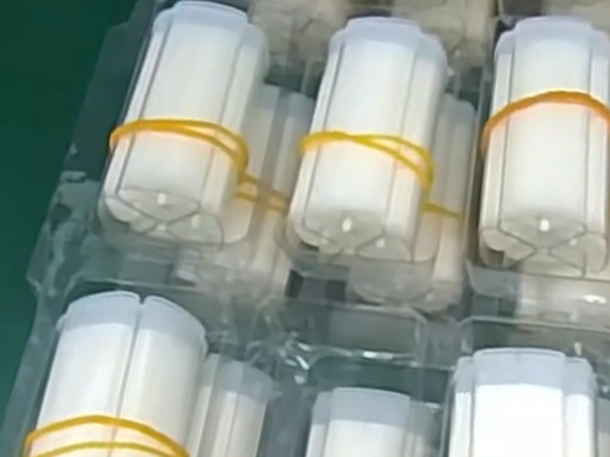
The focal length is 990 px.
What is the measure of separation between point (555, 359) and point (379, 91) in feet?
0.299

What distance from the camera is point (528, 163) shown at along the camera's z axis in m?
0.262

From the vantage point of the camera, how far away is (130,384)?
0.249m

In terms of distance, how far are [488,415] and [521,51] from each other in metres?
0.107

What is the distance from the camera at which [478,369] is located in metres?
0.241

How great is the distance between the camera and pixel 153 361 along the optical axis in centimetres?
25.6

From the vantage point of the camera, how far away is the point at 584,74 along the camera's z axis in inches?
10.78

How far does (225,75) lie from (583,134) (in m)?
0.104

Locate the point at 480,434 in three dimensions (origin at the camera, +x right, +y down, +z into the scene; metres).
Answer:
(0.042, 0.049, 0.234)

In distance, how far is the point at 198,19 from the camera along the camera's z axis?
0.983 ft

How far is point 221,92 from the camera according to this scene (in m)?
0.288

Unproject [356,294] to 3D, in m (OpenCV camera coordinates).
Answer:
(0.016, 0.020, 0.306)

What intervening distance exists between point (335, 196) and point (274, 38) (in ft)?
0.323

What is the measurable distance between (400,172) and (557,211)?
0.144 feet

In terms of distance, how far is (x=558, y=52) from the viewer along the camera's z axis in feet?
0.910

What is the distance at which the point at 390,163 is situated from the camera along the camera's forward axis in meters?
0.267

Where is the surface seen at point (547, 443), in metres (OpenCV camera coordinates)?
(0.057, 0.051, 0.230)
